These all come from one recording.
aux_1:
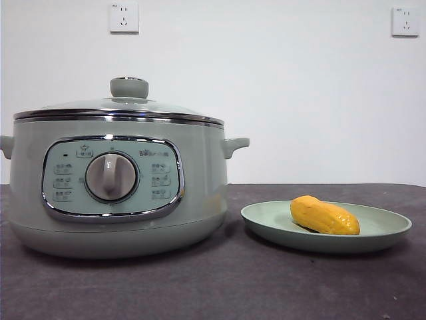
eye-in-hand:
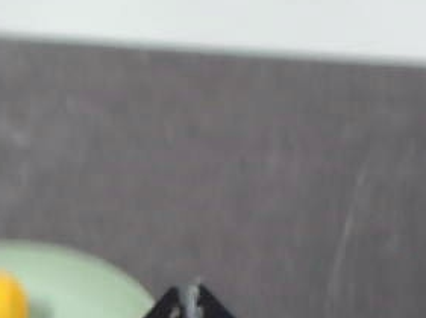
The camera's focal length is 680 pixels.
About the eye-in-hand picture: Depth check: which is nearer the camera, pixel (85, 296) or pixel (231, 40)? pixel (85, 296)
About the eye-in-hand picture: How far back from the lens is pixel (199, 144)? ~57.4 centimeters
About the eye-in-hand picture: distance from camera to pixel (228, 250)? ~44.0 centimeters
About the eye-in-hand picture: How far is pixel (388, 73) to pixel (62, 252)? ~45.1 centimeters
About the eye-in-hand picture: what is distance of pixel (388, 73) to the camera ~74.6 centimeters
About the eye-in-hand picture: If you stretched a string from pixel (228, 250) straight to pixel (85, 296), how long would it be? ~10.5 centimeters
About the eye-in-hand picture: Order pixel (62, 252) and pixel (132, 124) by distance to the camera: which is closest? pixel (62, 252)
